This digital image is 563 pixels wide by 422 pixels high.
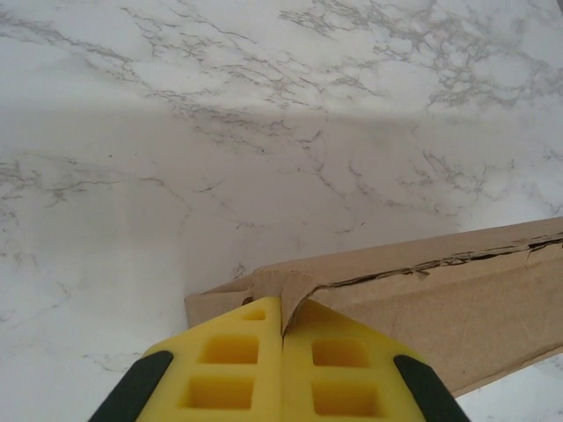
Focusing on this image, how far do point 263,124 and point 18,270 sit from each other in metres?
0.217

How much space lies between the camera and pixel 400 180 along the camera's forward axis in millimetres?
357

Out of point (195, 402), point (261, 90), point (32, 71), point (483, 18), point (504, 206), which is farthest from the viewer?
point (483, 18)

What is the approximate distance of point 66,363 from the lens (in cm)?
21.6

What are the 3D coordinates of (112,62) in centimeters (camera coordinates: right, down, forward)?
(-14.0, -12.2, 28.4)

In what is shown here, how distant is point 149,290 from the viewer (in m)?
0.245

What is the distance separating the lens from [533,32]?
21.37 inches

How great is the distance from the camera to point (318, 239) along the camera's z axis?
0.995 feet

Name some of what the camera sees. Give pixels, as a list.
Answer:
- box [457, 299]

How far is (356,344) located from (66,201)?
243 millimetres

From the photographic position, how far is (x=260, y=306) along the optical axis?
0.084 meters

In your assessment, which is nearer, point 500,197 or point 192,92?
point 192,92

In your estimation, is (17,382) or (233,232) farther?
(233,232)

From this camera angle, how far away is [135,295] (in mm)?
241

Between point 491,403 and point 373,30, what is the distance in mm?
415

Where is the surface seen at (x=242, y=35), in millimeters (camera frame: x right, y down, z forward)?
(-38, -172, 338)

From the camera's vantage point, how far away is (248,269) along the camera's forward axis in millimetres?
274

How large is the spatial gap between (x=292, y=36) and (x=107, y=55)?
18.3 cm
